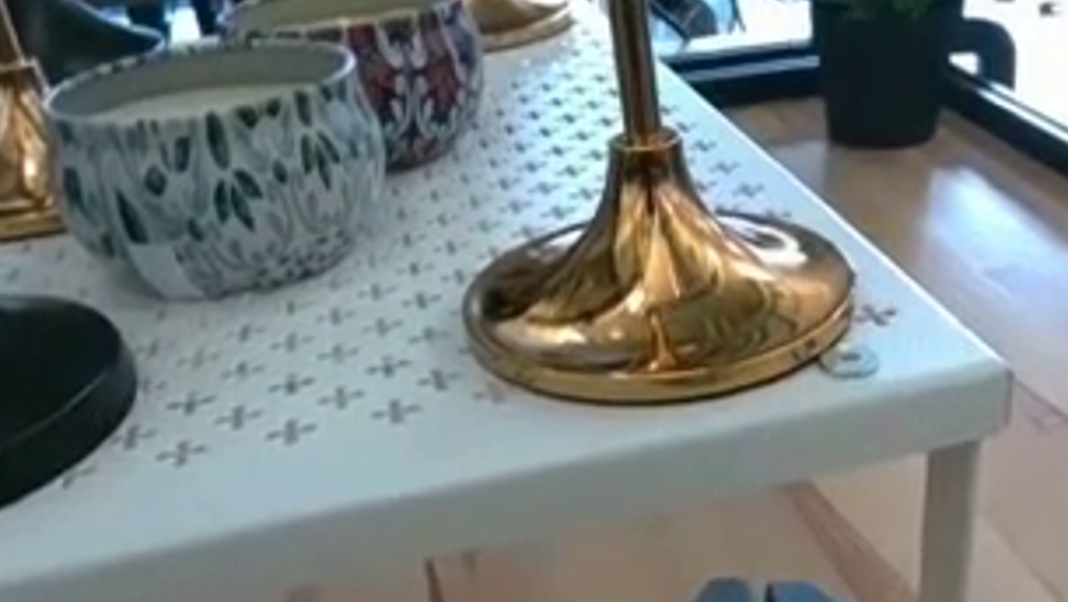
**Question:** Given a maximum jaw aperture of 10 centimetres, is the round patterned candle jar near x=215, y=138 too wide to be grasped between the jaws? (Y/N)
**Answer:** N.

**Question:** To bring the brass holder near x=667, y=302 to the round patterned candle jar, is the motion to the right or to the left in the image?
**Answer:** left

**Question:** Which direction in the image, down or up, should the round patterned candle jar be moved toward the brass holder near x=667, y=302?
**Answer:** down

